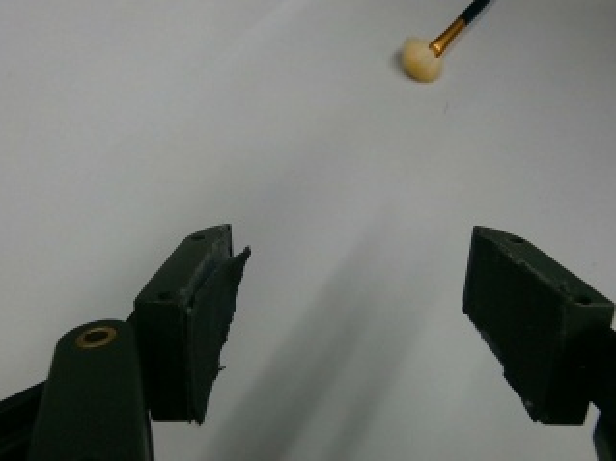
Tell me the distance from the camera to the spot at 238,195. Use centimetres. ~19.3 cm
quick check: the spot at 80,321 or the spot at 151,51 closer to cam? the spot at 80,321
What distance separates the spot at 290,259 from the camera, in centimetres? ~18.0 cm
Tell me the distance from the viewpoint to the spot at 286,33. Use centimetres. ~24.2 cm
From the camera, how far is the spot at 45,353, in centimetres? ~15.8 cm
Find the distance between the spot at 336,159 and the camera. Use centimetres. ~20.4 cm
